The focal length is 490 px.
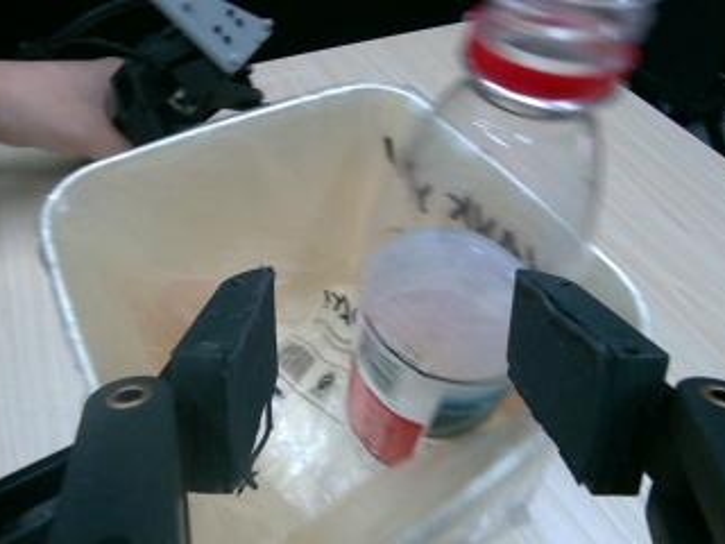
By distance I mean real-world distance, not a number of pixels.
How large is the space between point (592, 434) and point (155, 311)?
0.646 ft

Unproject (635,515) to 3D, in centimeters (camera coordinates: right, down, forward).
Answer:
(14.1, 12.6, 25.7)

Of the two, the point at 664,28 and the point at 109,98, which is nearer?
the point at 109,98

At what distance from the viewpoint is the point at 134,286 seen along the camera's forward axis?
205 mm

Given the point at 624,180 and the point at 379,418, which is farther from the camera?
the point at 624,180

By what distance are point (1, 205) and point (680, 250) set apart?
1.652ft

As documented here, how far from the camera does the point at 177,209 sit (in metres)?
0.203

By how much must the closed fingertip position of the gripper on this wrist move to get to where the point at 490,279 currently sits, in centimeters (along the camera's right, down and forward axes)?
(2.6, -0.4, 1.3)

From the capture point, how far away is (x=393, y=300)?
0.152 meters

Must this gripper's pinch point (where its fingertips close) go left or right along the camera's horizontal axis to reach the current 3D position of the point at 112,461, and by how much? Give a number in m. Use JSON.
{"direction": "left", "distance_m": 0.034}

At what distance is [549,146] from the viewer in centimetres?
10.7

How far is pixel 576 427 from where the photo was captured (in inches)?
3.05

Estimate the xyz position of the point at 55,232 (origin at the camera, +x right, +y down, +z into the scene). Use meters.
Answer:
(-0.100, -0.013, 0.156)

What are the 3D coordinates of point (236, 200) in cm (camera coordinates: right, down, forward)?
(-5.7, -3.2, 22.1)

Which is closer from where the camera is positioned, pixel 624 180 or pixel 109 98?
pixel 109 98

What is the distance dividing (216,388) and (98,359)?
87 millimetres

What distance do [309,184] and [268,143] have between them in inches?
1.37

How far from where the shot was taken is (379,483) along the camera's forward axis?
22.0 cm

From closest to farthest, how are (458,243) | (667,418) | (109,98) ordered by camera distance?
(667,418) → (458,243) → (109,98)

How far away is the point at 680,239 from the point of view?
0.385 metres

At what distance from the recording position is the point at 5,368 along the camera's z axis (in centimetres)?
27.3

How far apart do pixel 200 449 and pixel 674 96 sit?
189.1 centimetres

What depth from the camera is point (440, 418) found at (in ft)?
0.554

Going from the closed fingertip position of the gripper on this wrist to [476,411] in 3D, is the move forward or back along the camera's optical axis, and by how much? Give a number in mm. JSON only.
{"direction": "forward", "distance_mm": 53}

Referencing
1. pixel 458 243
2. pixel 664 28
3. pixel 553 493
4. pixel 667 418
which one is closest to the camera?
pixel 667 418

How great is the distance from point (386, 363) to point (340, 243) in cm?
13.0

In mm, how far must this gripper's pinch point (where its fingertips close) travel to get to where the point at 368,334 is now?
57
